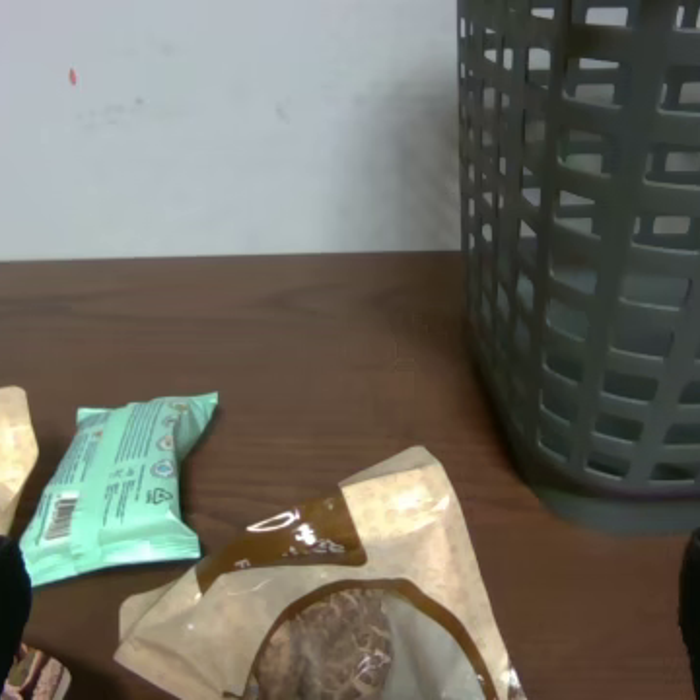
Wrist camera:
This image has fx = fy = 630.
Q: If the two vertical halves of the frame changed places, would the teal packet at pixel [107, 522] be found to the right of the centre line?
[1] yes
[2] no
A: [1]
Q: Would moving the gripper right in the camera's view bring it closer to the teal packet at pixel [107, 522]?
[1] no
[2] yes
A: [1]
